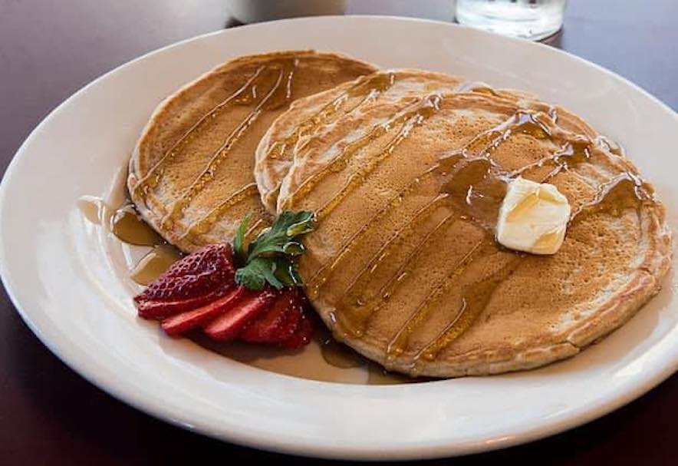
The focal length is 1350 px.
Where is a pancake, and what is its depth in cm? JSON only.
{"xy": [446, 246], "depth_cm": 51.3}
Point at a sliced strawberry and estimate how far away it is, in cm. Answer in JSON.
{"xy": [193, 275], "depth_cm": 50.3}
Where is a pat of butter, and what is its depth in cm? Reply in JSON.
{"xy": [533, 217], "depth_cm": 51.0}
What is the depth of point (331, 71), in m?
0.63
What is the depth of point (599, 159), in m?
0.56
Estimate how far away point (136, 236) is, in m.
0.55
